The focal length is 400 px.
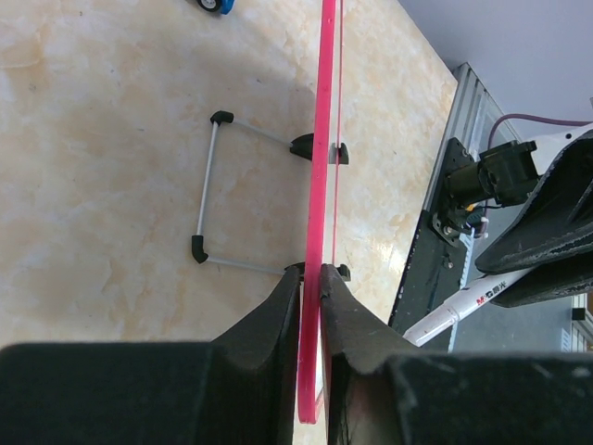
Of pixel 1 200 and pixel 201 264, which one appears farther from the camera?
pixel 201 264

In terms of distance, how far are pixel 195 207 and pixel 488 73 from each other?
0.708 m

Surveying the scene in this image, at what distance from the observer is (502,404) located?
0.031 m

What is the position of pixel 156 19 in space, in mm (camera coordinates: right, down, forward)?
(-138, -201, 398)

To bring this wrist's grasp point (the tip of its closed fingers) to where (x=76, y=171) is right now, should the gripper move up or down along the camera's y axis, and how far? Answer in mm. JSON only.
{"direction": "up", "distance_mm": 60}

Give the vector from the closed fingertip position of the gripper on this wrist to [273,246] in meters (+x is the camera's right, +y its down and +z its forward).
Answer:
(-0.029, 0.006, 0.275)

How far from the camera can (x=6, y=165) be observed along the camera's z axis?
11.74 inches

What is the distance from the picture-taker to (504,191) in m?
0.549

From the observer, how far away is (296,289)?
0.117 metres

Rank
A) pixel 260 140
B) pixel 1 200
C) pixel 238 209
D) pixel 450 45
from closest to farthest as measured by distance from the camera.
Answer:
1. pixel 1 200
2. pixel 238 209
3. pixel 260 140
4. pixel 450 45

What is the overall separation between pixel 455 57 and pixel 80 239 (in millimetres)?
777

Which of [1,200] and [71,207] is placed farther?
[71,207]

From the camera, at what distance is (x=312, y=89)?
51.2cm

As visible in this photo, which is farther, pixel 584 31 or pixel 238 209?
pixel 584 31

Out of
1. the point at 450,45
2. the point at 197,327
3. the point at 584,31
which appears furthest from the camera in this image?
the point at 450,45

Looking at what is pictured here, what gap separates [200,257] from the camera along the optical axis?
14.52 inches

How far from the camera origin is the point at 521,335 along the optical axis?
2.281ft

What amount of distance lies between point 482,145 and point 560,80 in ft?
0.646

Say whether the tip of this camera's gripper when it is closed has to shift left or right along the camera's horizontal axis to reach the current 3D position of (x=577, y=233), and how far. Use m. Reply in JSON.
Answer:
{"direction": "right", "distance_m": 0.099}

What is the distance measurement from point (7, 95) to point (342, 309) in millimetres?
332

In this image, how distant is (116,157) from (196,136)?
0.266 feet

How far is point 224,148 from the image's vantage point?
0.414 metres

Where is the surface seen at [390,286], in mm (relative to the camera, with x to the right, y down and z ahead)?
(124, 85, 523)

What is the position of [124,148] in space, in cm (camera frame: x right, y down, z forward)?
(-14.9, -6.4, 35.2)

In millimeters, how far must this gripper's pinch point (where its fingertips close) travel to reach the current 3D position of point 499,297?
83

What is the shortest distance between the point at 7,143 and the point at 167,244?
0.455 ft

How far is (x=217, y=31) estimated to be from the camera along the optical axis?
0.439 meters
